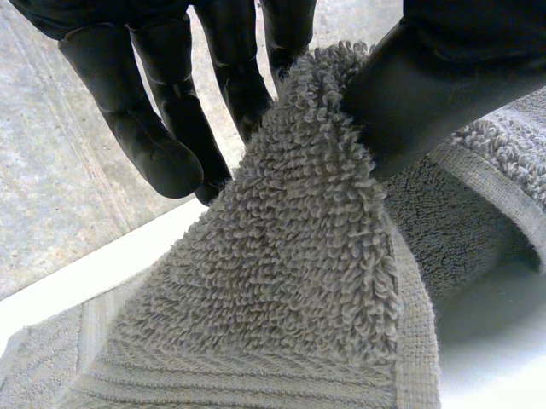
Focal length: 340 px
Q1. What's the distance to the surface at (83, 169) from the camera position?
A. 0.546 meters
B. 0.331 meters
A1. A.

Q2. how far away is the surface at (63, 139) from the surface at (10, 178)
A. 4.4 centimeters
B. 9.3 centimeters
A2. B.

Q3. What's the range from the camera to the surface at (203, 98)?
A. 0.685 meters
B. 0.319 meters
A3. A.

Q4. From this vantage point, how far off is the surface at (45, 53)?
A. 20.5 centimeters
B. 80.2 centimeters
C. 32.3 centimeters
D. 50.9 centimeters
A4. D.

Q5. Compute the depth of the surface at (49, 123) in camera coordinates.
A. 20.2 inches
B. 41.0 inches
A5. A.

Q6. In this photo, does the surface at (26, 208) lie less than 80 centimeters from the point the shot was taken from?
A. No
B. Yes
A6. B.

